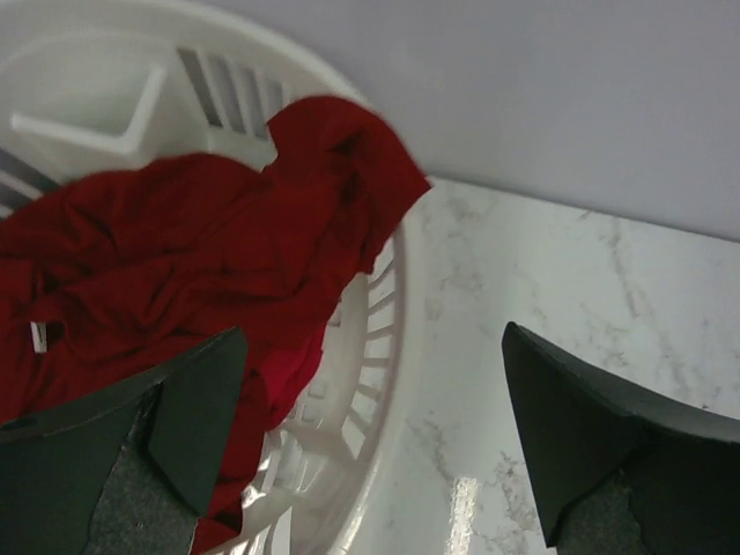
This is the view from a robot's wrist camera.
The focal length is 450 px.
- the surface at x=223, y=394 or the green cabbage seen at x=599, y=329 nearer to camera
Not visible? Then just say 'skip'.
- skip
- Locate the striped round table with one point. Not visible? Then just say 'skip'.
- skip
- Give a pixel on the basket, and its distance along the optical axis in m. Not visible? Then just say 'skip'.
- x=69, y=69, 0.325 m
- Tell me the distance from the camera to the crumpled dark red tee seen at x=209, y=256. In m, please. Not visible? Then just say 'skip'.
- approx. 0.373 m
